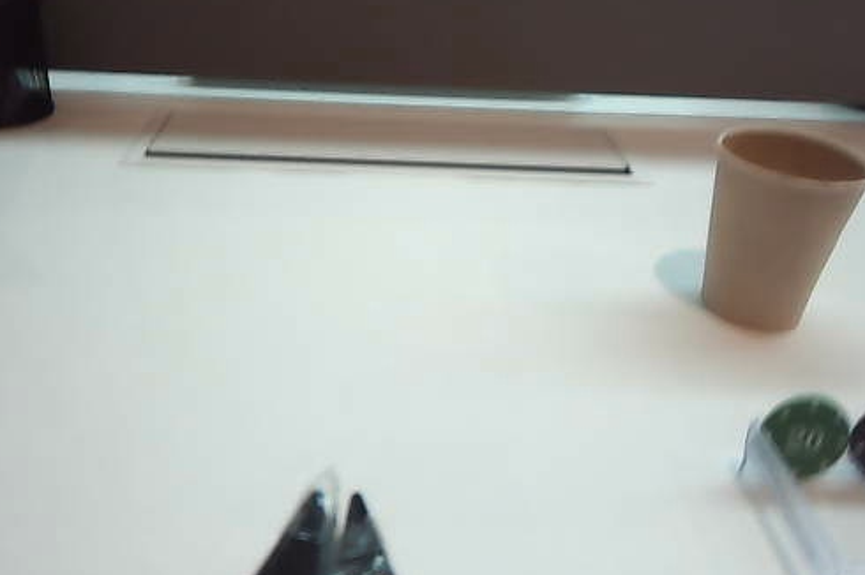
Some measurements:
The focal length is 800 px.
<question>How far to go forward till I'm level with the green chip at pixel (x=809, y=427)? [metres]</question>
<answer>0.179 metres.</answer>
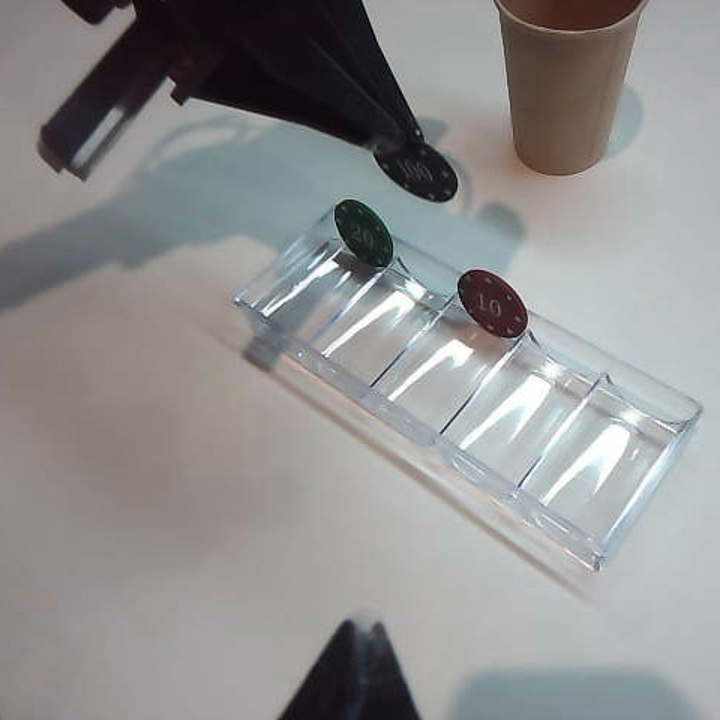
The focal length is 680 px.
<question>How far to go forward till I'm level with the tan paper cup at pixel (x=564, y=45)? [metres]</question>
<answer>0.272 metres.</answer>
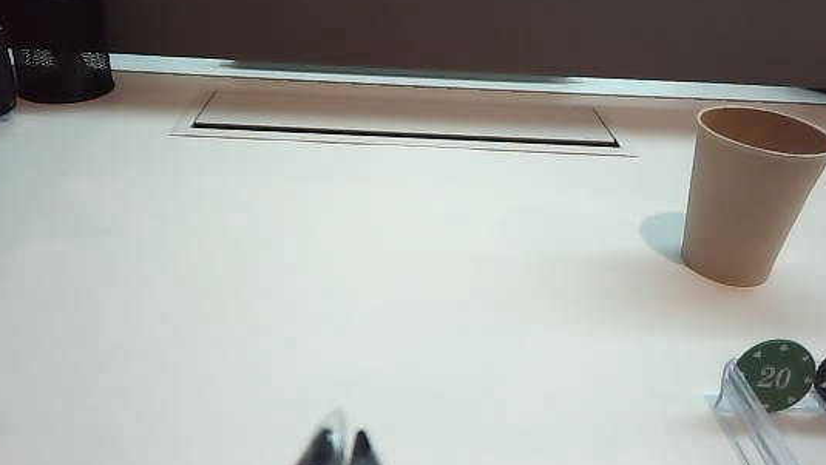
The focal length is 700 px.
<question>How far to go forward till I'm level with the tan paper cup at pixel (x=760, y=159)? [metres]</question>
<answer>0.278 metres.</answer>
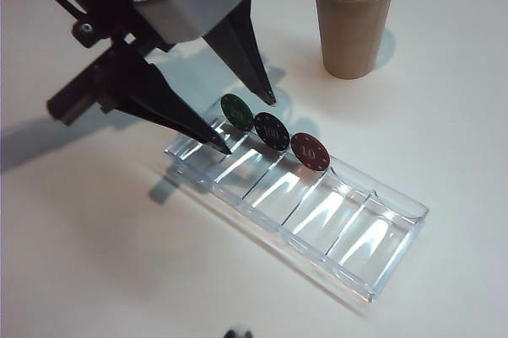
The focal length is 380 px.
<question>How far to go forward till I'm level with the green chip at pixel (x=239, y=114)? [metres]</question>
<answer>0.262 metres.</answer>
